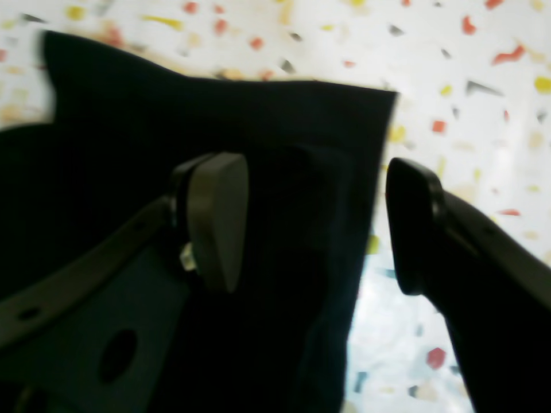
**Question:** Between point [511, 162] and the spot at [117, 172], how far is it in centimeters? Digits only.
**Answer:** 23.8

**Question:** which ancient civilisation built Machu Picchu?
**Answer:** Machu Picchu was built by the Inca.

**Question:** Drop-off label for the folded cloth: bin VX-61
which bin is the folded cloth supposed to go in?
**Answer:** It should go in bin VX-61.

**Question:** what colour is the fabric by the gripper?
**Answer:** The fabric is black.

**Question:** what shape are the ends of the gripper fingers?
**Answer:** The fingertips are blocky with rounded corners.

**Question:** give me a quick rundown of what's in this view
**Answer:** A dark gripper with two fingers reaches in from the bottom of the frame. Between and behind the fingers is a piece of black fabric, lying on a pale surface with colourful terrazzo-like speckles.

